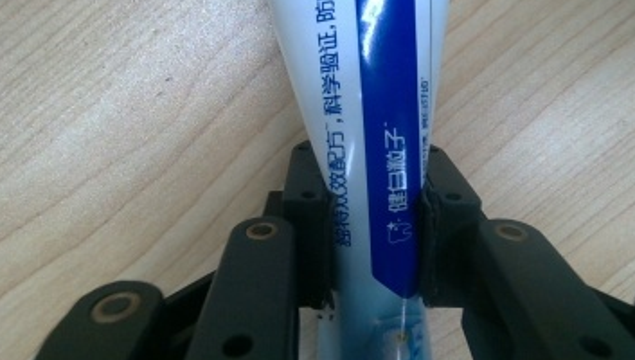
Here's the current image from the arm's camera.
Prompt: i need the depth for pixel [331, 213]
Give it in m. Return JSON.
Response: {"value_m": 0.079}

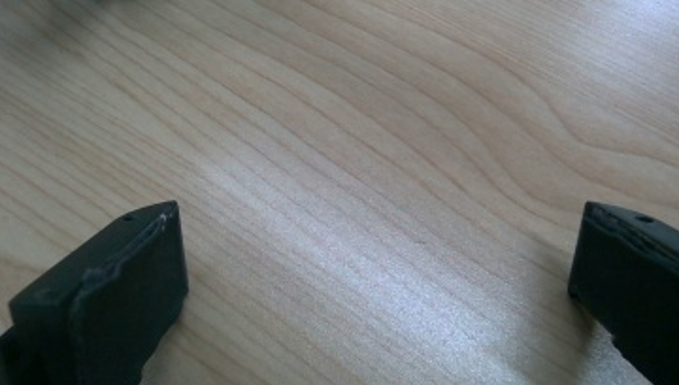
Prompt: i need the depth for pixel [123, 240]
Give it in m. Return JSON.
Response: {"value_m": 0.070}

